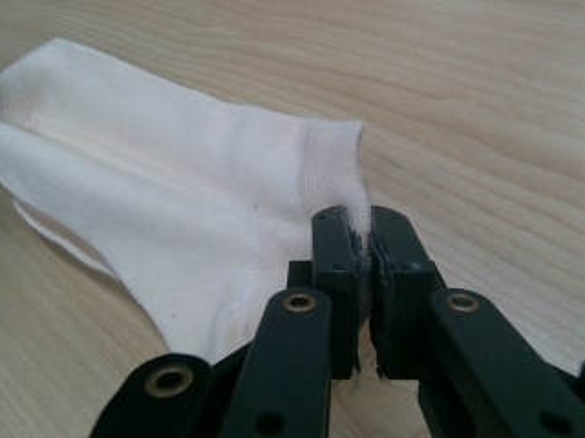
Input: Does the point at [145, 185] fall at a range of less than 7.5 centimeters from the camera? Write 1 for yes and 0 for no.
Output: 0
